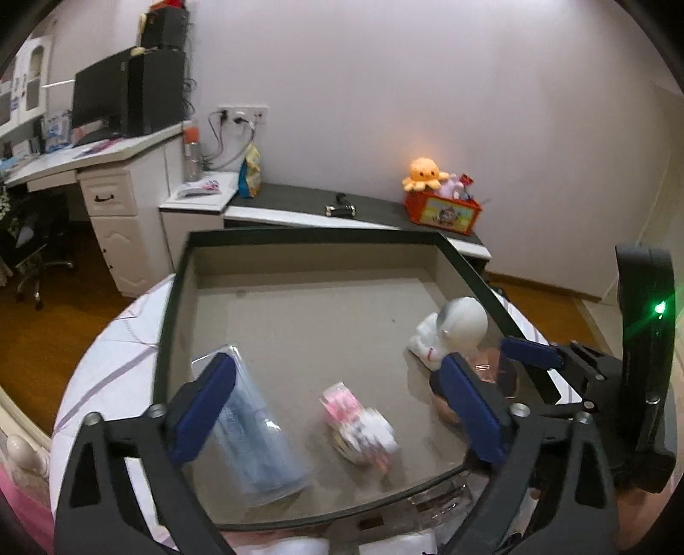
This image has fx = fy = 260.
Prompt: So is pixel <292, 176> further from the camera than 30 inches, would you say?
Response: yes

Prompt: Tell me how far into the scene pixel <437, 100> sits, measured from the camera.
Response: about 94.1 centimeters

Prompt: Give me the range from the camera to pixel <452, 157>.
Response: about 112.6 centimeters

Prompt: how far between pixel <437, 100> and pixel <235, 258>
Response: about 121.4 centimeters

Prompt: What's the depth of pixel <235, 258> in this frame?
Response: about 24.5 centimeters

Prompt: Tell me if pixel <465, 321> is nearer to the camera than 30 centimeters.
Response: yes

